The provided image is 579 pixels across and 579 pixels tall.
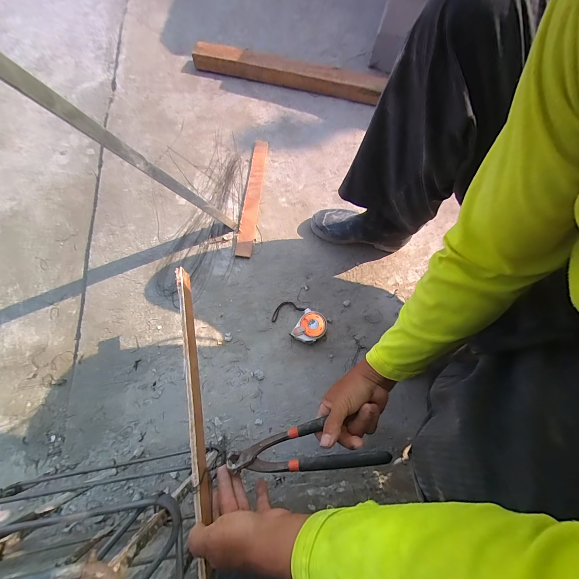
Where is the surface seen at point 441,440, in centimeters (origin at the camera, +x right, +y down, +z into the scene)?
(14.2, 14.0, 24.7)

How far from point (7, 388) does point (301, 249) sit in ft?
2.399

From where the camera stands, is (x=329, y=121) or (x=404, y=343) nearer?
(x=404, y=343)

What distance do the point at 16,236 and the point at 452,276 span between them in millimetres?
1006

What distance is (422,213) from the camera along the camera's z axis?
19.89 inches

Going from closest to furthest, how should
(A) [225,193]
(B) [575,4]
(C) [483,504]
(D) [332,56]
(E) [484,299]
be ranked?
(B) [575,4] → (C) [483,504] → (E) [484,299] → (A) [225,193] → (D) [332,56]

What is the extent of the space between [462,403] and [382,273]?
0.462m

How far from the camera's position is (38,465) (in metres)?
0.527

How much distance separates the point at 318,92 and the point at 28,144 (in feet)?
3.060

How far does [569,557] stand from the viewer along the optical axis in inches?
5.87

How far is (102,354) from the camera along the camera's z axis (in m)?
0.581

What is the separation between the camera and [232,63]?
2.832 ft

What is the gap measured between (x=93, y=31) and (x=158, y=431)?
149.9cm

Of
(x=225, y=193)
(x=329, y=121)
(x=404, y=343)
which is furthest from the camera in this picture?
(x=329, y=121)

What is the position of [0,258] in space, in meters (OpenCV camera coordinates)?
(-0.743, -0.081, 0.682)

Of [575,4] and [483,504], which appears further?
[483,504]

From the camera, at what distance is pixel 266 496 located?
0.363 metres

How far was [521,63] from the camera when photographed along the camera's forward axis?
0.267 m

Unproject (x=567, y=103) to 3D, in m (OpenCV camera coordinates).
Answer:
(0.167, -0.112, 0.159)

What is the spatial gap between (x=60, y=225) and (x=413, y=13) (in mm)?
1179

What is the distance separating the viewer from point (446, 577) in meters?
0.174

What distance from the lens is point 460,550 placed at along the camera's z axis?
18.1 cm
